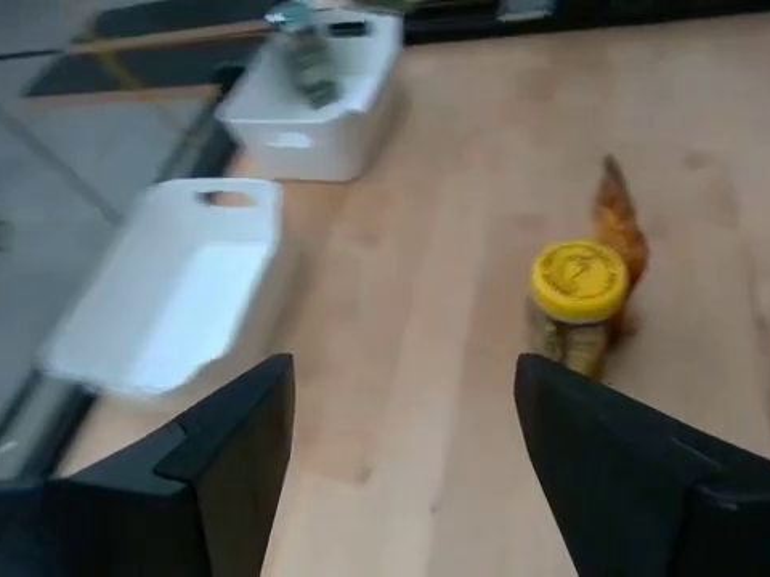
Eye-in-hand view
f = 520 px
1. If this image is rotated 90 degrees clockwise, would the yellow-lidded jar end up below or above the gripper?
below
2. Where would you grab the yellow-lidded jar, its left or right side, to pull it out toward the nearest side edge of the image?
right
